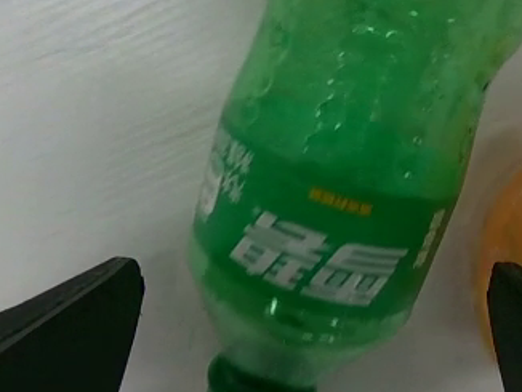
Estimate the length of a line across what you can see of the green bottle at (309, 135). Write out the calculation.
Real size ≈ 5.6 cm
Endpoints: (222, 112), (465, 177)
Size in pixels = √((465 − 222)² + (177 − 112)²) = 252 px
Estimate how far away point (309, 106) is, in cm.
12.7
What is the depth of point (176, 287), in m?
0.192
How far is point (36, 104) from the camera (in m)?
0.175
